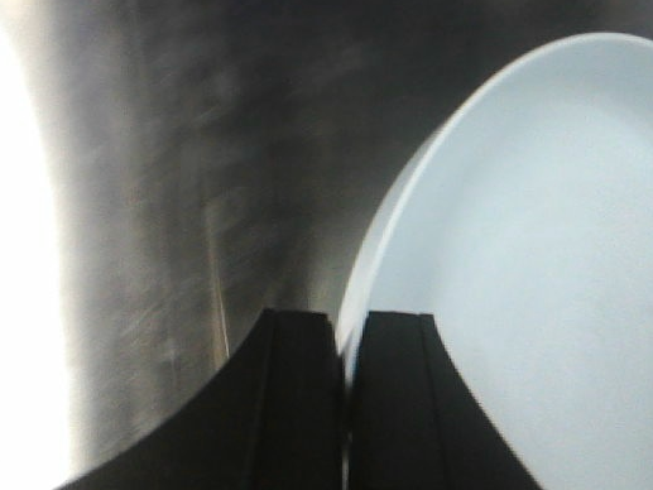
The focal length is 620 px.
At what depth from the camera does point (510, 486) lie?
2.77 inches

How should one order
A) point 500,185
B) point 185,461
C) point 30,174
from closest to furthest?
point 185,461 < point 500,185 < point 30,174

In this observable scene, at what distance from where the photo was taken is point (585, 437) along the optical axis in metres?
0.173

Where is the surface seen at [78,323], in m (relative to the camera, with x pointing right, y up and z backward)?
(-0.080, -0.026, -0.204)

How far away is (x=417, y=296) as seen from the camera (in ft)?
0.480

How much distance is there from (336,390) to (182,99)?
15.1cm

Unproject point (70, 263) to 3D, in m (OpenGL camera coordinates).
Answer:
(-0.084, -0.006, -0.204)

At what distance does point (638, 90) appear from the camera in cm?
16.4

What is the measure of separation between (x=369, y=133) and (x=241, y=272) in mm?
68

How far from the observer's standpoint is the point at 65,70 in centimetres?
20.9

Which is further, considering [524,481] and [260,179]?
[260,179]

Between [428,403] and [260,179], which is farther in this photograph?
[260,179]

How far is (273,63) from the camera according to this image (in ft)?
0.721

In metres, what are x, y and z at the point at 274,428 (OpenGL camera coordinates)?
(-0.007, -0.023, -0.080)

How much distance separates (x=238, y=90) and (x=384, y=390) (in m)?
0.153

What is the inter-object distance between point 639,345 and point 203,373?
134 mm

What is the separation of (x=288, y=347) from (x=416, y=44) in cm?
16.7

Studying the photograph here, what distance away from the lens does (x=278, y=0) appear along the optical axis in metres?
0.220

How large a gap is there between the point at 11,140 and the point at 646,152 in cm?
19.6

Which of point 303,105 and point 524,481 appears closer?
point 524,481

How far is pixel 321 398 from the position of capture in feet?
0.289

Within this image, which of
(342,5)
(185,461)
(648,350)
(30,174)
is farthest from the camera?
(342,5)

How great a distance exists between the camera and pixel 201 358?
21.1 centimetres
